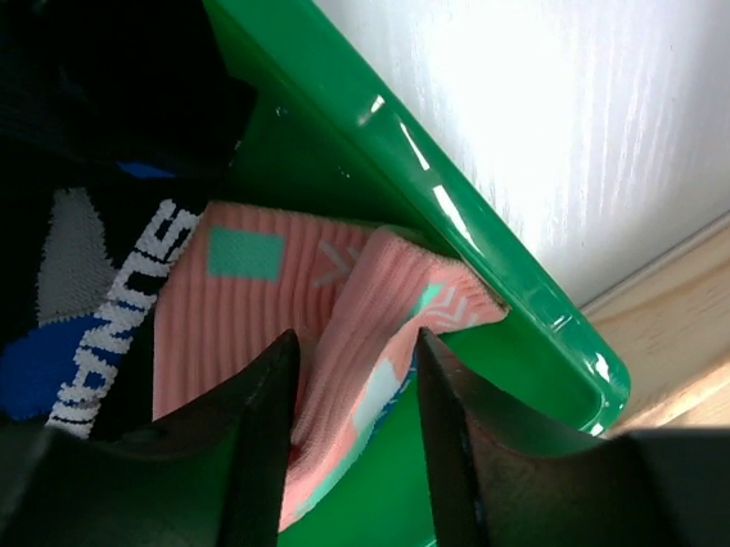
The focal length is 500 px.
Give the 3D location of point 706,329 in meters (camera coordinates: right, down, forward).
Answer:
(0.121, 0.020, 0.177)

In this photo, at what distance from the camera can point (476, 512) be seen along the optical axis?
0.070 metres

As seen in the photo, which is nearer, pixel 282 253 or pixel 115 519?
pixel 115 519

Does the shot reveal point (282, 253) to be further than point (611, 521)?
Yes

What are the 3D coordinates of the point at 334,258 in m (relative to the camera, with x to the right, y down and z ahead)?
(-0.009, -0.005, 0.155)

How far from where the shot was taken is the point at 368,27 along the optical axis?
0.145 metres

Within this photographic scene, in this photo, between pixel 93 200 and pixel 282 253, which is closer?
pixel 93 200

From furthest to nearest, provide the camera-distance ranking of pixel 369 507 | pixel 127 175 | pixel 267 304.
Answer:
1. pixel 369 507
2. pixel 267 304
3. pixel 127 175

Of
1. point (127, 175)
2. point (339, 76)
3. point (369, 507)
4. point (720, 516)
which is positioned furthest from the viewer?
point (369, 507)

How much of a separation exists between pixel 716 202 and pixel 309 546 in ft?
0.693

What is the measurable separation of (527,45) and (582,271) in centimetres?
9.3

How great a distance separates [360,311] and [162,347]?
0.188ft

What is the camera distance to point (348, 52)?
88mm

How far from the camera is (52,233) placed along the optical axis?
0.128 meters

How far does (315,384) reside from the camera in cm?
13.7

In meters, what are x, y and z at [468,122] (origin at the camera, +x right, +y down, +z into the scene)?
(0.034, -0.050, 0.167)

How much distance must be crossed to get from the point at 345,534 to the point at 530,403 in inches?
3.23

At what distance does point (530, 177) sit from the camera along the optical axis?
7.22 inches

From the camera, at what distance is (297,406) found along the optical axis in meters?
0.137

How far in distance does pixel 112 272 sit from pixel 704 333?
192 mm

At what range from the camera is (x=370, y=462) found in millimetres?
190

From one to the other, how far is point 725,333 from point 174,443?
183mm

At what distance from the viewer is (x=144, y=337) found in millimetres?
141
